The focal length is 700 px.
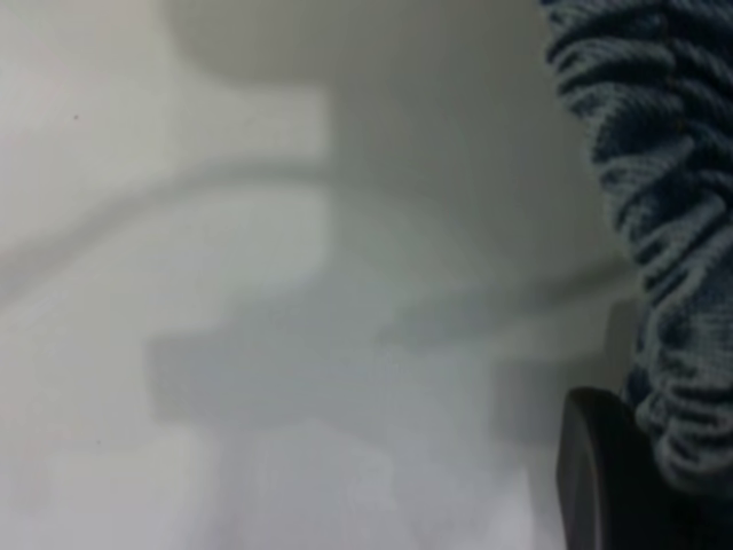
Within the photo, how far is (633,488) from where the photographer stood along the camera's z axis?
9.2cm

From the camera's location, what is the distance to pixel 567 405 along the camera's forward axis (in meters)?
0.123

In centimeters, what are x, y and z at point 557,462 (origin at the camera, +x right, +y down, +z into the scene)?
(3.6, 3.5, 13.9)

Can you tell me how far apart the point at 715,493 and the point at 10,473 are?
0.424ft

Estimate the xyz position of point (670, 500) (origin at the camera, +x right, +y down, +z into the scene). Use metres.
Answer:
(0.038, 0.028, 0.090)

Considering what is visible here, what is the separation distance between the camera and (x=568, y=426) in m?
0.122

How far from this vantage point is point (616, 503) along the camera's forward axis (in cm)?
8.9

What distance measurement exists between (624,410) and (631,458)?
0.052ft

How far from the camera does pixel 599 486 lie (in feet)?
0.308

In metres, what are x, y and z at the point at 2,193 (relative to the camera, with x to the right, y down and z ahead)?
(-0.071, -0.017, 0.135)

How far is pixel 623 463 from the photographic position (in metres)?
0.098

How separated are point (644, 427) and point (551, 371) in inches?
1.57

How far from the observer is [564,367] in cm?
15.0

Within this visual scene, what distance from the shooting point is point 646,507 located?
8.7cm

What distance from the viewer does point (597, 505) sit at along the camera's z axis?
3.53 inches

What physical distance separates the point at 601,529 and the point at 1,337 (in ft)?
0.382
